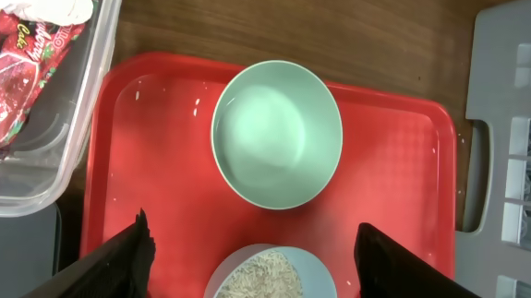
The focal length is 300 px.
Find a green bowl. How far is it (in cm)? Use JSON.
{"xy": [277, 123], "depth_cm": 29.3}
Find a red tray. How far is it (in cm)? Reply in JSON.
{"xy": [154, 173], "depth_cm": 24.7}
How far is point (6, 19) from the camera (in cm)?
20.2
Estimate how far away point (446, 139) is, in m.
0.38
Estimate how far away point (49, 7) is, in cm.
19.7
